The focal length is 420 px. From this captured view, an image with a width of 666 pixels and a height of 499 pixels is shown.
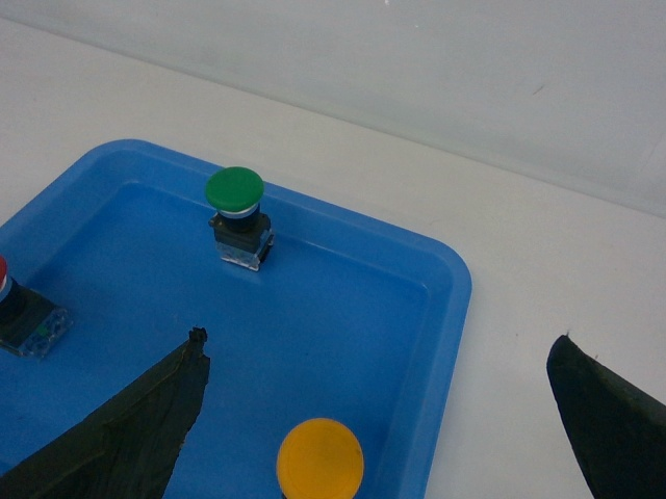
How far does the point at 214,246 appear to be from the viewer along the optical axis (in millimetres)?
329

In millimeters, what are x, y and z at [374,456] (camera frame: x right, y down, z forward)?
(20, 117, 249)

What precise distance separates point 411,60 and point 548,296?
0.259m

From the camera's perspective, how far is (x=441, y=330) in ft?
0.891

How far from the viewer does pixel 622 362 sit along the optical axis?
30.3 centimetres

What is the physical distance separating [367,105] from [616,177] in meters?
0.261

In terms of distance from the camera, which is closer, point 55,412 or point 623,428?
point 623,428

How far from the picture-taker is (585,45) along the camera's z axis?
1.176 feet

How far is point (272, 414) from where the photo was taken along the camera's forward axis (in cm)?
26.0

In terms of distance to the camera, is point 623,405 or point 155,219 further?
point 155,219

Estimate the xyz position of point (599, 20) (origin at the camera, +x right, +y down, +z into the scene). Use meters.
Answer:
(0.215, -0.200, 0.345)

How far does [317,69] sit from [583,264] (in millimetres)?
325

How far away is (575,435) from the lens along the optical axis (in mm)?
89

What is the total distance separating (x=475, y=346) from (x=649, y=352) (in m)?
0.134

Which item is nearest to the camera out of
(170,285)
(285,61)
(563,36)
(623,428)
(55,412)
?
(623,428)

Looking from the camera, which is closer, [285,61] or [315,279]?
[315,279]

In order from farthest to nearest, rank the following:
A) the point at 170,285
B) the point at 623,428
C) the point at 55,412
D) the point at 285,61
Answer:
the point at 285,61, the point at 170,285, the point at 55,412, the point at 623,428

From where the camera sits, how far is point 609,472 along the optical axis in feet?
0.263

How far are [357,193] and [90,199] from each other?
0.729 feet

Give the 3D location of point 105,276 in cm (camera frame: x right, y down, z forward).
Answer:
(-17.4, 1.2, 30.9)

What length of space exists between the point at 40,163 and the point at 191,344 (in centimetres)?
38.4

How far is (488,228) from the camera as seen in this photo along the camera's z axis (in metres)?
0.368

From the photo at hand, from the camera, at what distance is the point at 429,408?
24.2 cm
